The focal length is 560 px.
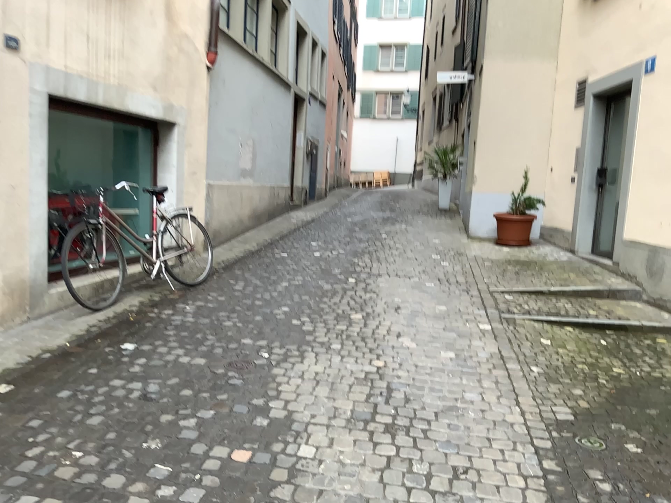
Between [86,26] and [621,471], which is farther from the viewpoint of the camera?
[86,26]

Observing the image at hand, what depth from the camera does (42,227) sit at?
12.9 ft

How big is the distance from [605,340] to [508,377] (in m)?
1.38

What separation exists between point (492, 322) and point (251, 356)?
2086 mm

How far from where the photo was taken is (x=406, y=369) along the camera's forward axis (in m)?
3.51

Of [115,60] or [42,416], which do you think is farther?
[115,60]

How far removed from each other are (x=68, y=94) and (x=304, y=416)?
9.95 ft

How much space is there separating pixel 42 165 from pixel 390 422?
2938 mm

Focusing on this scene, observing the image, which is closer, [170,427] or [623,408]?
[170,427]

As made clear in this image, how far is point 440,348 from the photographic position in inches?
154

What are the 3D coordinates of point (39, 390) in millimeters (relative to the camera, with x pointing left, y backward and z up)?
(1545, -2967, -737)

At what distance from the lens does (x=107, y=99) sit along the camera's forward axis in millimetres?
4559

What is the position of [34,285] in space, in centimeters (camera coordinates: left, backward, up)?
(209, -394, -24)

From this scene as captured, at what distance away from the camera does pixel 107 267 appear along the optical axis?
4.48 metres

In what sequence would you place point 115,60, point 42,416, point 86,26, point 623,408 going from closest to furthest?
point 42,416 < point 623,408 < point 86,26 < point 115,60

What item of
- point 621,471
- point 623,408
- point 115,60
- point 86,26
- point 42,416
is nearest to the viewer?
point 621,471

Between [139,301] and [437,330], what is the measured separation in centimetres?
245

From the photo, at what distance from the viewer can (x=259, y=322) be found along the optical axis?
4.29 m

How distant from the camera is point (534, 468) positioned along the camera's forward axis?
97.5 inches

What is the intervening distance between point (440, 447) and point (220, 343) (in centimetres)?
176

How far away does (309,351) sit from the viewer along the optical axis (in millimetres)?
3740

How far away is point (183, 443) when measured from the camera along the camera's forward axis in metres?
2.54

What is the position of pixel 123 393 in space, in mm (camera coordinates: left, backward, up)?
(1106, -2986, -755)
